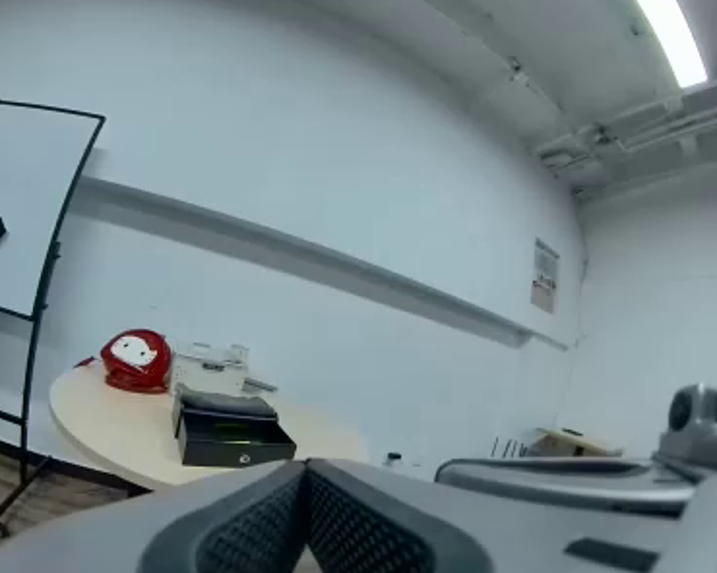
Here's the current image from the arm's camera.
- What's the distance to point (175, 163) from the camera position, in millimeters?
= 1099
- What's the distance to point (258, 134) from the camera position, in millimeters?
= 1294
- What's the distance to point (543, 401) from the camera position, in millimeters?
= 2478
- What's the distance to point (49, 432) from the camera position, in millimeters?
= 804
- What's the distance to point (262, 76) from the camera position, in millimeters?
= 1329
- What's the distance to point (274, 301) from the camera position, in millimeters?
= 1401
